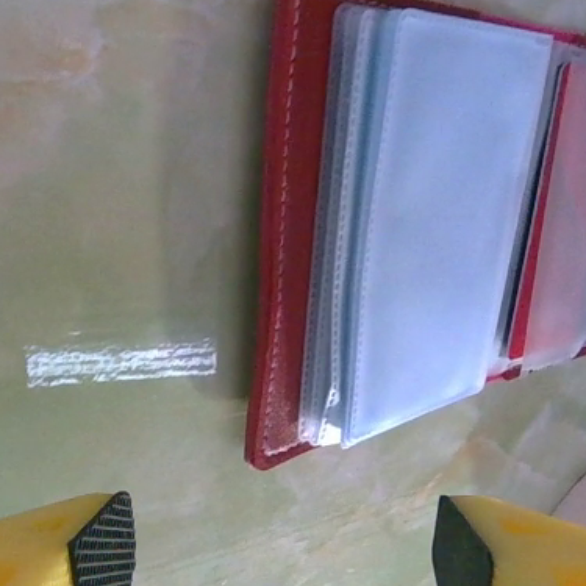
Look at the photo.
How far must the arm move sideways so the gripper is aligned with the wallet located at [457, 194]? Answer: right: 40 mm
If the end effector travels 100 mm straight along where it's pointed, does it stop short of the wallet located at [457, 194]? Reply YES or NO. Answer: NO
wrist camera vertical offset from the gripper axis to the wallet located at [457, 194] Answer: up: 23 mm
